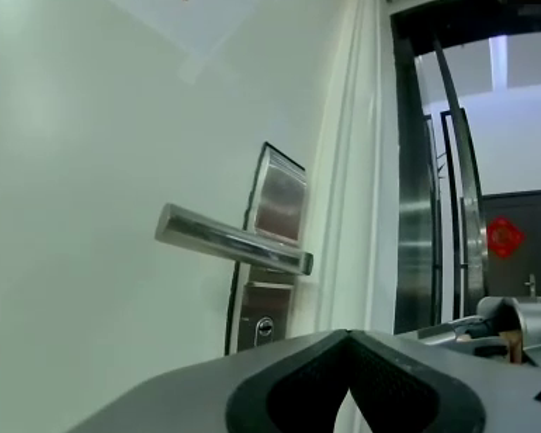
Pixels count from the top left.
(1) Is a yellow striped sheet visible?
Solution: no
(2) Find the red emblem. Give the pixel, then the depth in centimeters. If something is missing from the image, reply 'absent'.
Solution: x=505, y=239, 183.3 cm
